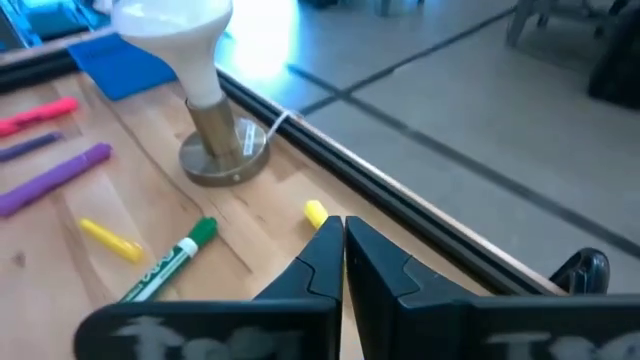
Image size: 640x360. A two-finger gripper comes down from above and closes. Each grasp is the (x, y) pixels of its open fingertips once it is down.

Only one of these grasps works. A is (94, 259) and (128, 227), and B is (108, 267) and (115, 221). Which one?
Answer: A

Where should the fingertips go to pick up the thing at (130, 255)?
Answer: [[95, 255], [124, 227]]

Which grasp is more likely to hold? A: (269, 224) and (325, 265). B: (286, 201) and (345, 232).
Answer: B

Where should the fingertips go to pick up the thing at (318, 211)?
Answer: [[298, 226], [330, 207]]

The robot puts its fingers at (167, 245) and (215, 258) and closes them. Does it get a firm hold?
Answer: Yes

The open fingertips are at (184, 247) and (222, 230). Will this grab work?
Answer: No

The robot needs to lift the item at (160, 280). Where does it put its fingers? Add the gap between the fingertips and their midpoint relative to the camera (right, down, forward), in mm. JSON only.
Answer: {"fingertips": [[155, 250], [208, 277]], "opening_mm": 60, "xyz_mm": [-116, 73, 275]}

